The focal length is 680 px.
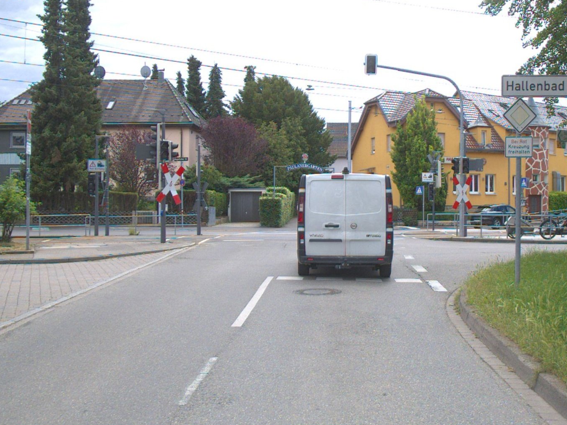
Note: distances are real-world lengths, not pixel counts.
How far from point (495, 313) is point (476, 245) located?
15.4 m

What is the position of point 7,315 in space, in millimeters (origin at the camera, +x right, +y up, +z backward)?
(-3744, -1330, -9578)

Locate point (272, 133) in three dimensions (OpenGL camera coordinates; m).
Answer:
(-0.98, 6.56, -58.90)

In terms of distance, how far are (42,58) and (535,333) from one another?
4032 centimetres

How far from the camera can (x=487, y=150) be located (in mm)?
55134

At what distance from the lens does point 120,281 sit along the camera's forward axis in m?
13.1

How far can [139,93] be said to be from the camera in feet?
194

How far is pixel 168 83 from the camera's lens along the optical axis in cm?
6009

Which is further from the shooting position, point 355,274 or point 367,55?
point 367,55

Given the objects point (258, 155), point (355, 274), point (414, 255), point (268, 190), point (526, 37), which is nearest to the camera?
point (355, 274)

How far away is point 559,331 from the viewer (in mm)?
5781

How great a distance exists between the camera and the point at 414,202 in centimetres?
5153

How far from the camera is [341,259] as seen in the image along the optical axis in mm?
12262

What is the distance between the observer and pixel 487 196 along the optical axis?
5563 cm

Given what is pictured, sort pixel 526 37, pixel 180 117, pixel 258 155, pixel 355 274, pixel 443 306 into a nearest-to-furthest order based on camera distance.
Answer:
pixel 443 306 < pixel 355 274 < pixel 526 37 < pixel 180 117 < pixel 258 155

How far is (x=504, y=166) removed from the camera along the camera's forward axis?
56.3 m

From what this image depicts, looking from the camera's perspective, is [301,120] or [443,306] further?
[301,120]

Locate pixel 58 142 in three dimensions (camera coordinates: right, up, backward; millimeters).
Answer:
(-13115, 3881, -40583)

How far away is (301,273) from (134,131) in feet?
121

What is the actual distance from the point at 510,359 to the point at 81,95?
3898cm

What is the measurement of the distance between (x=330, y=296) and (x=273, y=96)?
55331mm

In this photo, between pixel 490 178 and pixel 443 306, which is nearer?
pixel 443 306

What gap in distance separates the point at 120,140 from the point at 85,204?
7467 mm
